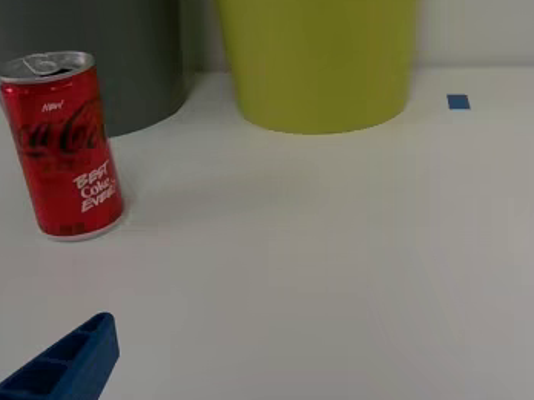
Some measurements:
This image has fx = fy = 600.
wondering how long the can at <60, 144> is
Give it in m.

Approximately 0.111m.

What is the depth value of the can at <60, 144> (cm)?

Approximately 33.4cm.

